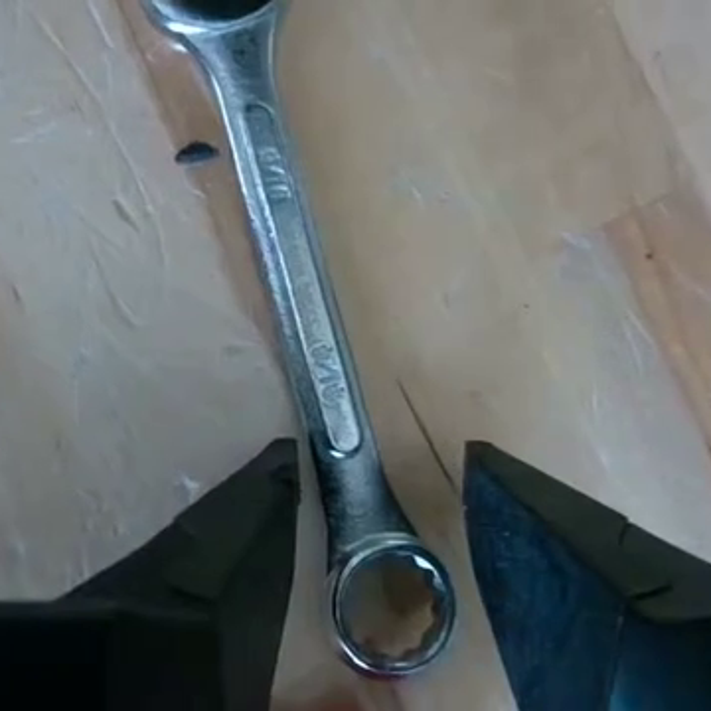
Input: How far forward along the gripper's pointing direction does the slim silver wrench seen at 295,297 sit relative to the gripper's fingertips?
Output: 0.4 inches
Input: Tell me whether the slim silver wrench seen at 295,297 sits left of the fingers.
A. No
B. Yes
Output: B.
